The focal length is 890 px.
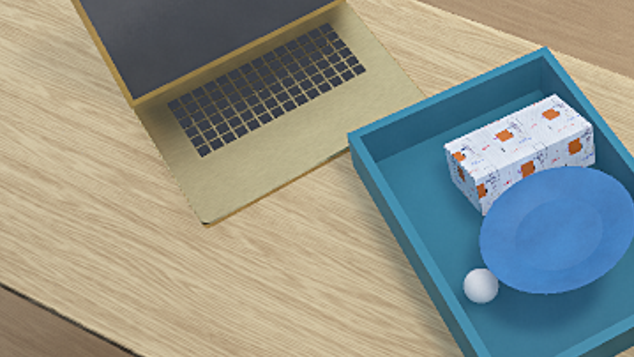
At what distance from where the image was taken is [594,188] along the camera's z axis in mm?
1041

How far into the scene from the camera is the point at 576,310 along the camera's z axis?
104.8cm

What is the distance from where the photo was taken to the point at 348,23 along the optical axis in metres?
1.34

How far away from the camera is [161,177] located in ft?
4.10

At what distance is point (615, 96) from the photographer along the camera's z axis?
1.22 metres

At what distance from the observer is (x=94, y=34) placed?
1222 mm

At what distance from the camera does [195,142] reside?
1.26 m

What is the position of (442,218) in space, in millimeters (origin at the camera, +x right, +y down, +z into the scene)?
(164, 52, 1147)

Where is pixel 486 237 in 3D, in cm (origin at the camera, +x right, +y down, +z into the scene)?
(20.6, 7.2, 105.8)

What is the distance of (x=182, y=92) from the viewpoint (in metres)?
1.31

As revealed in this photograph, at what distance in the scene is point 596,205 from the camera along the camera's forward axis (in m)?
1.03

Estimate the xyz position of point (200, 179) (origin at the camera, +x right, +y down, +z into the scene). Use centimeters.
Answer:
(-15.2, 0.2, 122.4)
